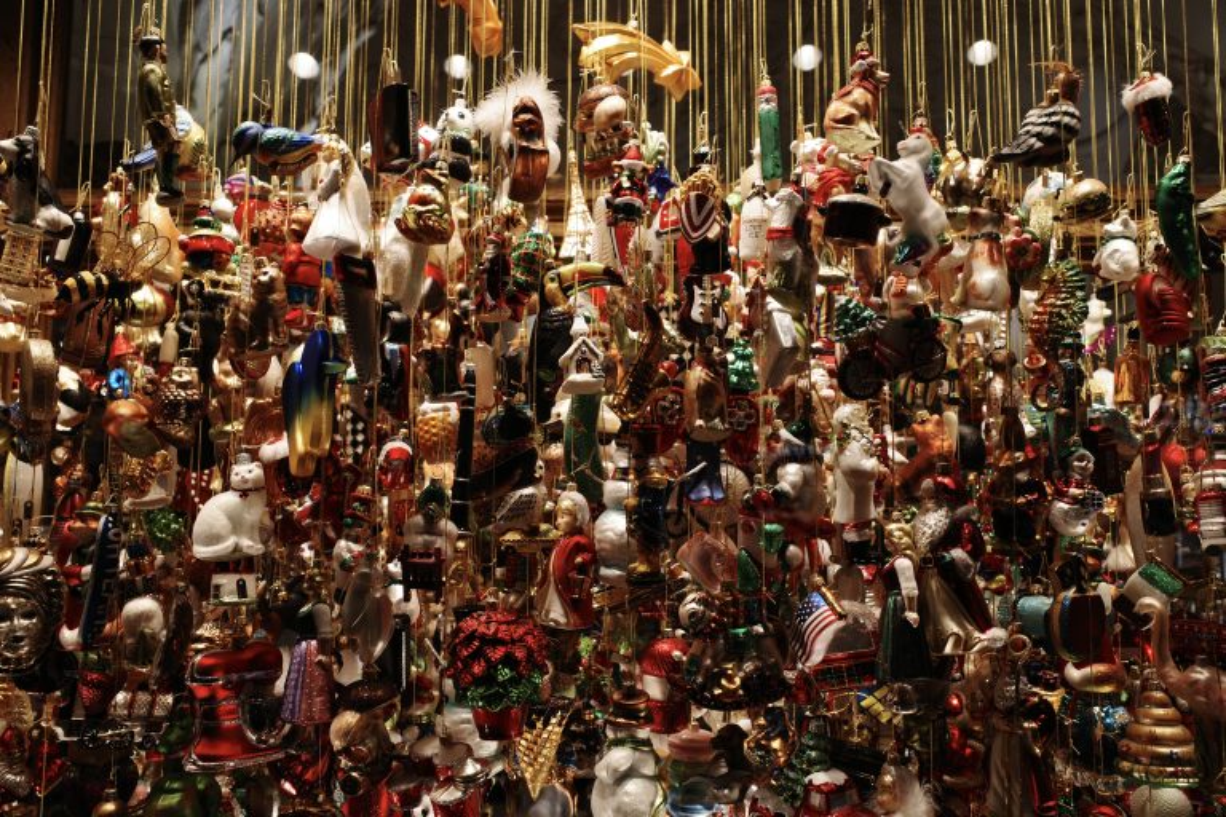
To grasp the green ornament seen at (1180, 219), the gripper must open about 3 centimetres.
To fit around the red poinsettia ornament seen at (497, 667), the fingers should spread 7 centimetres.
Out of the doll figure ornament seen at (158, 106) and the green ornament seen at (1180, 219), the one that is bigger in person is the doll figure ornament.
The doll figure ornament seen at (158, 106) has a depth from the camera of 151 centimetres.
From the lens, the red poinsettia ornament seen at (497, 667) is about 138 centimetres away.
